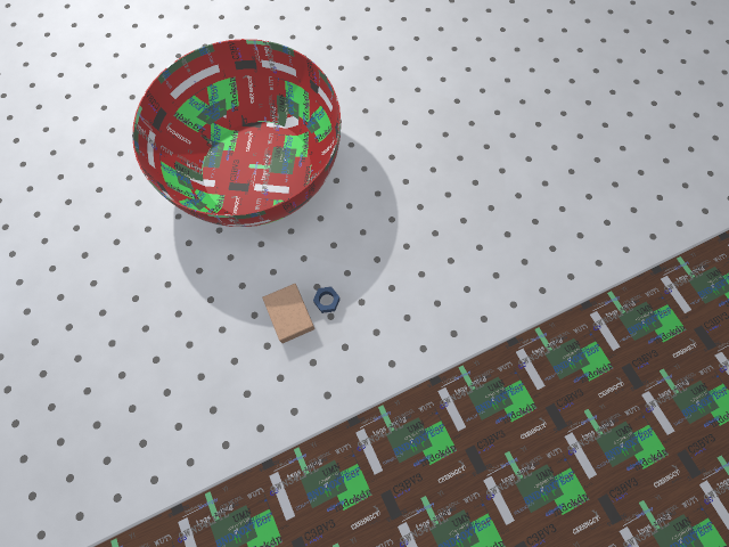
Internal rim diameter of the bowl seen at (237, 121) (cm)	21.6
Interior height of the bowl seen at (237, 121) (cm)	9.3
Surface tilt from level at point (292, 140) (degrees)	1
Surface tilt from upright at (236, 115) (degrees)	42
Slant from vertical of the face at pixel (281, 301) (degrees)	90
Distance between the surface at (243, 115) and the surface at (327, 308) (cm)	27.7
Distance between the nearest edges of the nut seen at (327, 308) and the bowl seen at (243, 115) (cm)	8.7
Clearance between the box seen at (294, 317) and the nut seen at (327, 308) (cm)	1.0
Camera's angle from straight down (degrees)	18
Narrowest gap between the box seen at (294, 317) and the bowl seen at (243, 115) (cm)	7.1
